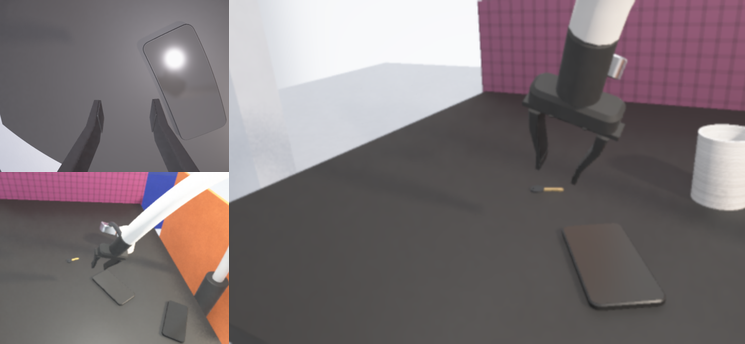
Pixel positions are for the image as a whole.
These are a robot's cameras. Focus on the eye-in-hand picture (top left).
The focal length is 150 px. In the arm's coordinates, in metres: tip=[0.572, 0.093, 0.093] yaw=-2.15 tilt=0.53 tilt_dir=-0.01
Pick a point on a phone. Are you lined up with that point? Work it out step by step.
Phone: at (186, 81)
Spot straight below the gripper: (148, 81)
Offset right in the picture ≈ 0.054 m
Offset up in the picture ≈ 0.005 m
Picture right, in the arm's axes = (cos(yaw), sin(yaw)) = (cos(-2.15), sin(-2.15)) = (-0.547, -0.837)
Picture up, in the arm's axes = (-sin(yaw), cos(yaw)) = (0.837, -0.547)
Move = offset right · picture right + offset up · picture up = 0.054 · (-0.547, -0.837) + 0.005 · (0.837, -0.547) = (-0.025, -0.048) m
Goal = tip + move = (0.572, 0.093) + (-0.025, -0.048) = (0.547, 0.045) m
Distance to move = √((-0.025)² + (-0.048)²) = 0.054 m
Lined up (within 0.02 m)? 0.054 ≥ 0.02, so no
